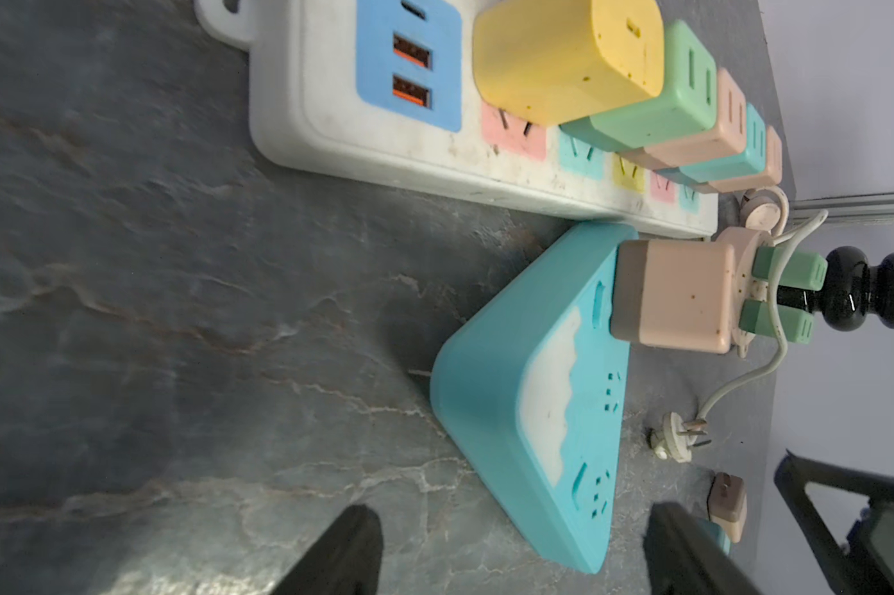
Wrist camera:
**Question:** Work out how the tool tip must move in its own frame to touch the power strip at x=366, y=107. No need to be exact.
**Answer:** 34 mm to the left, 76 mm up, 48 mm forward

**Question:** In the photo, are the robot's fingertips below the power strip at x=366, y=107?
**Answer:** yes

